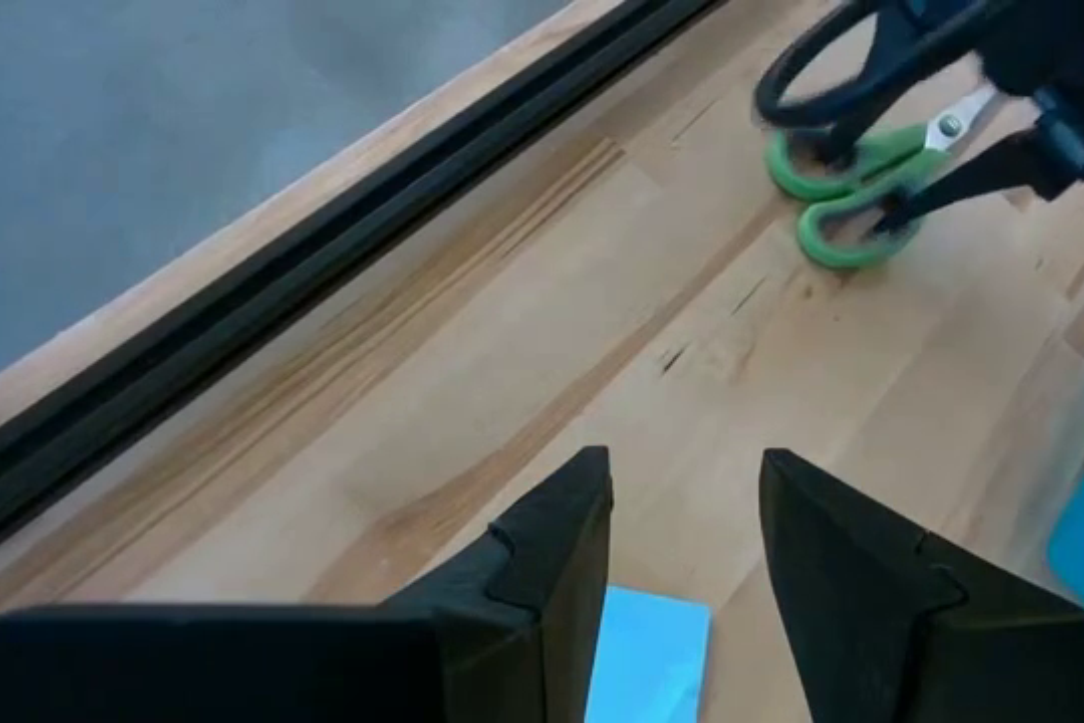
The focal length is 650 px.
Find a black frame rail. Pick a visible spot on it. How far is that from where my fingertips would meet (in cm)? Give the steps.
Where the fingertips would meet: at (697, 481), depth ≈ 11.0 cm
Black frame rail: at (81, 424), depth ≈ 20.4 cm
Forward = object depth - fingertip depth = 20.4 - 11.0 = 9.4 cm
Right of the fingertips ≈ -18.6 cm
Down from the fingertips ≈ -0.1 cm
Total distance = sqrt(forward^2 + right^2 + down^2) = sqrt(9.4^2 + (-18.6)^2 + (-0.1)^2) = 20.8 cm
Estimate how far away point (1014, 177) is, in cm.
27.3
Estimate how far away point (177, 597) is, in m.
0.206
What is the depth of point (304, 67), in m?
1.098
